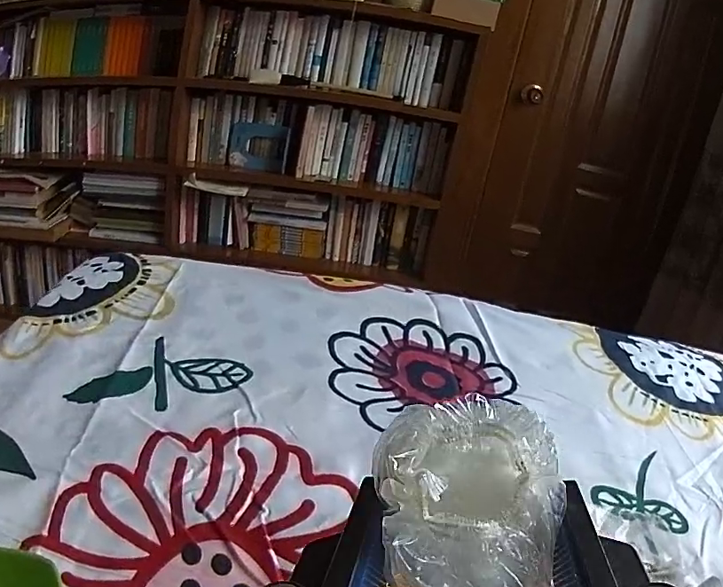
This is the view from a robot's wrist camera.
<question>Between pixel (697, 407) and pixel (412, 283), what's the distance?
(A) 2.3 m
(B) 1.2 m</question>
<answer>B</answer>
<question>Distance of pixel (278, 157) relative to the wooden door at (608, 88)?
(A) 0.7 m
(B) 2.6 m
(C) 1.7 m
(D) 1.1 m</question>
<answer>D</answer>
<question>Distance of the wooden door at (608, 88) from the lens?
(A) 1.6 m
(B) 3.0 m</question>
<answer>A</answer>
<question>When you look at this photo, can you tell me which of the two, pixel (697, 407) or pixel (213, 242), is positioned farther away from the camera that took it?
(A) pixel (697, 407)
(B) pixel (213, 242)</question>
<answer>B</answer>
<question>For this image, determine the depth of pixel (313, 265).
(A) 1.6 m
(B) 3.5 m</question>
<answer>A</answer>
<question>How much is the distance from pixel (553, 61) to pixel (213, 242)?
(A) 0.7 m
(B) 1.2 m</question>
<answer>B</answer>
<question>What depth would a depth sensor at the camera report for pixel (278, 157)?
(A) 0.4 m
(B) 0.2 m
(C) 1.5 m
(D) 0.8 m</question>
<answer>C</answer>
